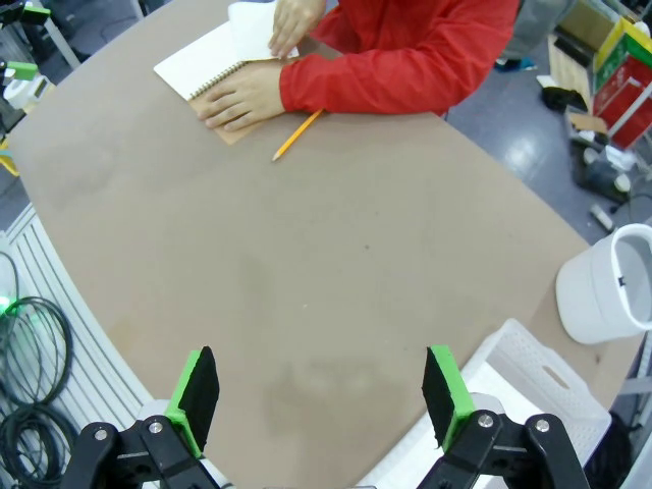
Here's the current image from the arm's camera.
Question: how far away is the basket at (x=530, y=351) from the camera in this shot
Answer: 0.382 metres

